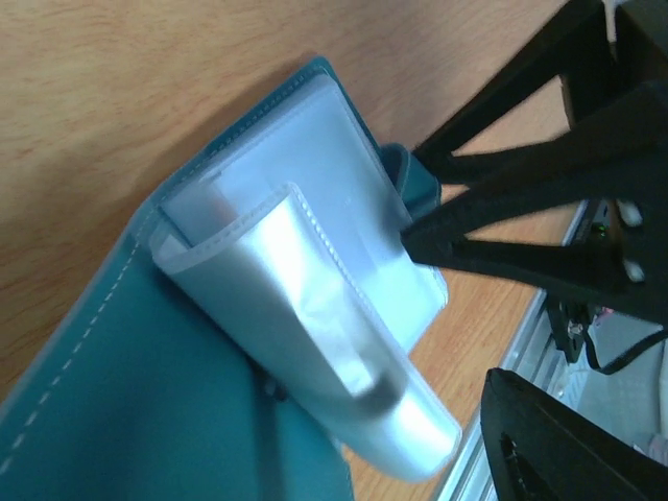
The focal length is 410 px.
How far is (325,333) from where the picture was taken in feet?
0.307

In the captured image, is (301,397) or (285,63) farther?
(285,63)

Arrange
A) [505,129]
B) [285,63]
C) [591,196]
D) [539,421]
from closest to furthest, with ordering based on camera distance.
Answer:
1. [539,421]
2. [591,196]
3. [285,63]
4. [505,129]

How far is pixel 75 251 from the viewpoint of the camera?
3.72 inches

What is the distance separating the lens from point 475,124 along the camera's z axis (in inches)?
5.82

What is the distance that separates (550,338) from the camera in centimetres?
30.9

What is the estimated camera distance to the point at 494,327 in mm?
248

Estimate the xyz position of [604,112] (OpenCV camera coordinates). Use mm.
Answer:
(63, -31, 92)

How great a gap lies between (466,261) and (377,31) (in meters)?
0.105

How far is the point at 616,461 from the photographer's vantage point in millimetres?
57

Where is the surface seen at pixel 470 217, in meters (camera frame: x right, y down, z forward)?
(0.040, -0.009, 0.117)

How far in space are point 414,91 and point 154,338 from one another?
15.9 cm

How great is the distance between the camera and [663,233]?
98 mm

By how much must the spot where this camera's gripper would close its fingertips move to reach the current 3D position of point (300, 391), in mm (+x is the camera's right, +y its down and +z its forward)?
(-8, 2, 7)

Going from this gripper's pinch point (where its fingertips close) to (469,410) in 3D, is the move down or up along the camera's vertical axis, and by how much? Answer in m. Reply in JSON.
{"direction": "down", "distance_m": 0.057}

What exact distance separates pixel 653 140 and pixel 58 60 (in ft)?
0.420

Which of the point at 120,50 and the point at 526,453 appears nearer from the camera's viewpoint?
the point at 526,453

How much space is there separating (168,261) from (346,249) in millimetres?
58

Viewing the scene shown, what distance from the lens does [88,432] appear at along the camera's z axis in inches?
2.48

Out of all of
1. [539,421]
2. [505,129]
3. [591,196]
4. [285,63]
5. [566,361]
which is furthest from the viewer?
[566,361]

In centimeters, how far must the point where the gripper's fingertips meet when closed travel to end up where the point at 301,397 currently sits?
1.2

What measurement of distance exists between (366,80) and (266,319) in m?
0.116

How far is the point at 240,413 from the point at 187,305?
0.028 metres

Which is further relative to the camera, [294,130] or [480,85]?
[480,85]

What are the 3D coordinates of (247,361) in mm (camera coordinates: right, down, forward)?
(-21, 29, 104)

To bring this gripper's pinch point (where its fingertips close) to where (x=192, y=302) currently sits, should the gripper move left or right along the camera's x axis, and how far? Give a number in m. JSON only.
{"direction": "left", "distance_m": 0.033}

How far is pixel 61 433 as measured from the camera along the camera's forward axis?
0.061m
